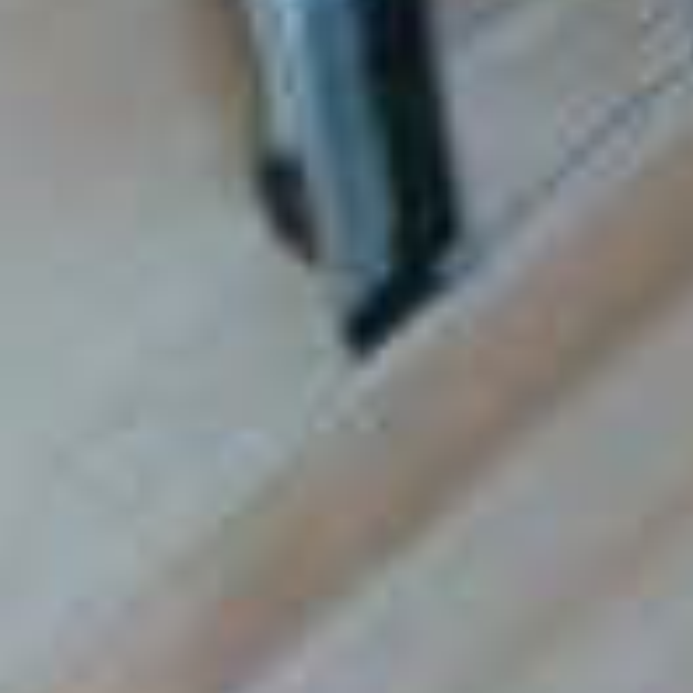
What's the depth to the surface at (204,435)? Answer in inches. Roughly 10.8 inches.
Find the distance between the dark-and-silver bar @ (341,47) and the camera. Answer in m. The camera is 0.224 metres from the dark-and-silver bar @ (341,47).
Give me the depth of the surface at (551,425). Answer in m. 0.326 metres.
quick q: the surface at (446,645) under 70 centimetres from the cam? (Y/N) Y.
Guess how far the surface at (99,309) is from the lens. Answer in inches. Maybe 10.1 inches.
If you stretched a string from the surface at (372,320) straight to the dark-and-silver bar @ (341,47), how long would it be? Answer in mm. That's roughly 38 millimetres.
